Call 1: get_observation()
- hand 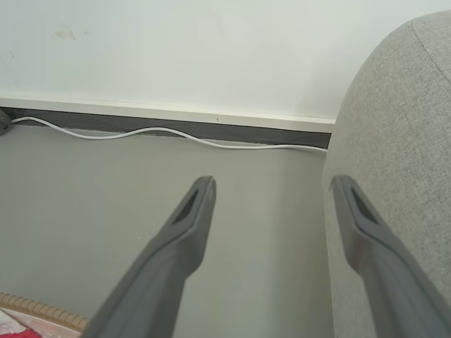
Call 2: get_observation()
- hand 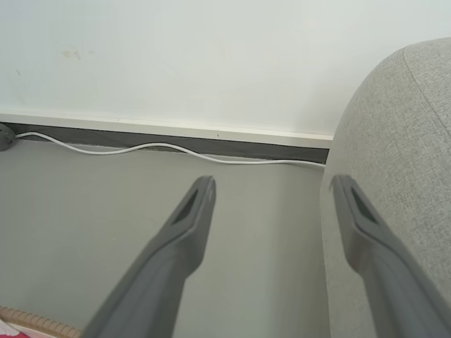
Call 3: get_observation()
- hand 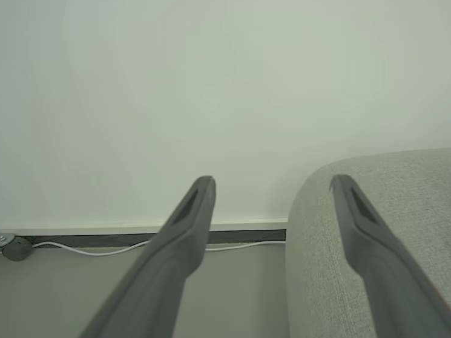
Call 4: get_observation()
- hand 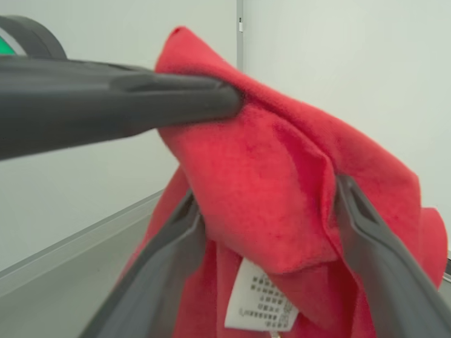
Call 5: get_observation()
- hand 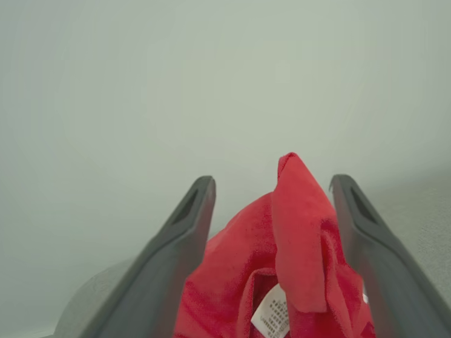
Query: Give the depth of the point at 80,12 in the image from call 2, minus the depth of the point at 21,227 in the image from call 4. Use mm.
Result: -163 mm.
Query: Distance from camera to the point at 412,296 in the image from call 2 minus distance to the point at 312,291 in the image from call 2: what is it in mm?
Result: -326 mm.
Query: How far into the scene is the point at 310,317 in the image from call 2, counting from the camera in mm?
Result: 368 mm.
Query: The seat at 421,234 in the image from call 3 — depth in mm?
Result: 269 mm.
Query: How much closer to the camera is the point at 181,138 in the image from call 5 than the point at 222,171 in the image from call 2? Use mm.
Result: 133 mm.
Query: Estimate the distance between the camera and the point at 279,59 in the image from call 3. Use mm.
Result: 488 mm.
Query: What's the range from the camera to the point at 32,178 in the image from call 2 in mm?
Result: 610 mm.
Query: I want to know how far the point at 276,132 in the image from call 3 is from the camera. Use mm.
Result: 568 mm.
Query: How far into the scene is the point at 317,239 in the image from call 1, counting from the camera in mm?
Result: 412 mm.
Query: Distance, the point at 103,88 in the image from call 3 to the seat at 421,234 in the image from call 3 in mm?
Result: 555 mm.
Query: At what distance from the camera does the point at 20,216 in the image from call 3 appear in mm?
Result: 791 mm.
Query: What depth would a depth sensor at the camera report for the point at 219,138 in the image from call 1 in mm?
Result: 598 mm.
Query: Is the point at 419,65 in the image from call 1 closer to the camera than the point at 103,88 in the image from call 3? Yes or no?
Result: Yes.
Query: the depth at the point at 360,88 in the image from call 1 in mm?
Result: 266 mm.
